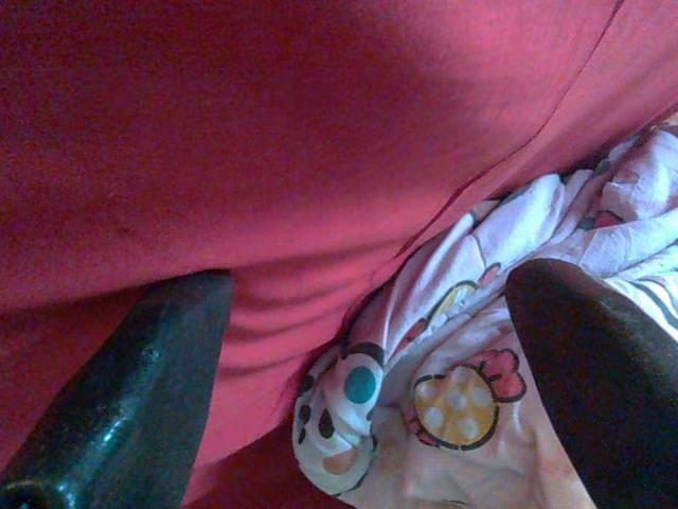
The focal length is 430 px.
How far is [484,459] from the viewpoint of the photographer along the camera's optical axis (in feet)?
0.972

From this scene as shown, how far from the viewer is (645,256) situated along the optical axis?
357 millimetres

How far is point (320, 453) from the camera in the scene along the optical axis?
0.329 m

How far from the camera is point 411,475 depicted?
31.3 centimetres

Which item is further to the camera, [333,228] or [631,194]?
[631,194]

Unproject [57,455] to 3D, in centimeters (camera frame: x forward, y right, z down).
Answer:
(5.1, -3.4, 2.4)

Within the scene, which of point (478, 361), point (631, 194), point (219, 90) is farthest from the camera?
point (631, 194)

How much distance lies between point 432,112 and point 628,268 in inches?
13.79

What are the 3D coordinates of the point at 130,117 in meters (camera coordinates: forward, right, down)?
(0.062, -0.030, -0.020)

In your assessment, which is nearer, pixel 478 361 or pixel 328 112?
pixel 328 112

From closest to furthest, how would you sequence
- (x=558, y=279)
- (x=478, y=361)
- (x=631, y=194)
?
(x=558, y=279)
(x=478, y=361)
(x=631, y=194)

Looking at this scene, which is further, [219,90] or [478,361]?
[478,361]

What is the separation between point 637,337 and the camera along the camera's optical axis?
0.064m

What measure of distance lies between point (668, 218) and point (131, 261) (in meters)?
0.466

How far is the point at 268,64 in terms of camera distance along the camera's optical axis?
0.062 m

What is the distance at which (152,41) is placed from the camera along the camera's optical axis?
0.181 ft

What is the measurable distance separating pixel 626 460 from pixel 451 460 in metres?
0.270

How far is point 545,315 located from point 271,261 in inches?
2.42

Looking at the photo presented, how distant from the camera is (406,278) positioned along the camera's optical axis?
0.358 metres

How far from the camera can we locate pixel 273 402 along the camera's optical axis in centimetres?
30.7

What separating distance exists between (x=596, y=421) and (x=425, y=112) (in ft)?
0.203

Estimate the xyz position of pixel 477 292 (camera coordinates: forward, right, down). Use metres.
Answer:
(0.357, 0.118, 0.032)
